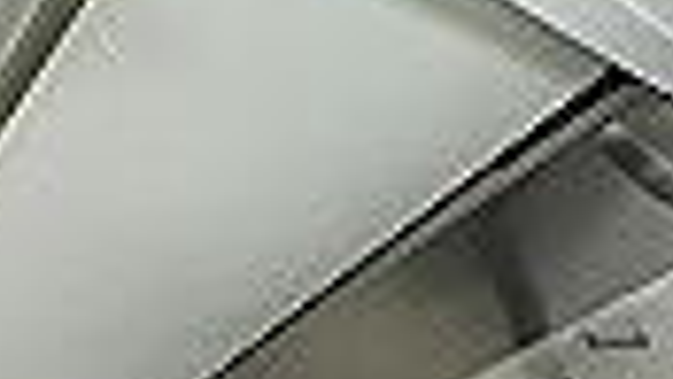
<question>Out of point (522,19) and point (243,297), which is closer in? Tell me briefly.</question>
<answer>In the comparison between point (522,19) and point (243,297), the closer to the camera is point (522,19).</answer>
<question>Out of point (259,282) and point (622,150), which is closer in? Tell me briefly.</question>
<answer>In the comparison between point (259,282) and point (622,150), the closer to the camera is point (622,150).</answer>
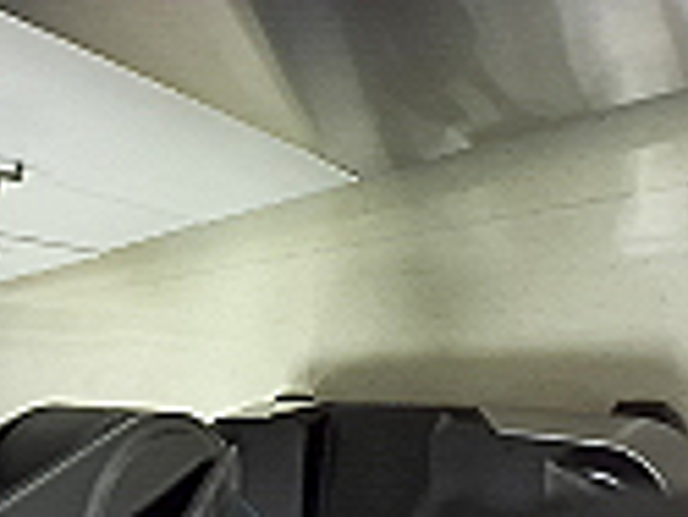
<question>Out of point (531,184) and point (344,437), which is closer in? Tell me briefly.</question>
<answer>In the comparison between point (531,184) and point (344,437), the closer to the camera is point (344,437).</answer>
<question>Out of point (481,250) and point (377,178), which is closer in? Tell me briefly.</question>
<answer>In the comparison between point (481,250) and point (377,178), the closer to the camera is point (481,250).</answer>
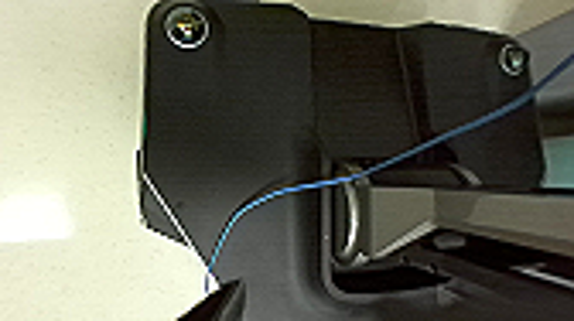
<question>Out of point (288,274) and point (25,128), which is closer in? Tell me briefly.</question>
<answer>In the comparison between point (288,274) and point (25,128), the closer to the camera is point (288,274).</answer>
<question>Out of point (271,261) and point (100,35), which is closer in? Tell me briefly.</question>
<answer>In the comparison between point (271,261) and point (100,35), the closer to the camera is point (271,261).</answer>
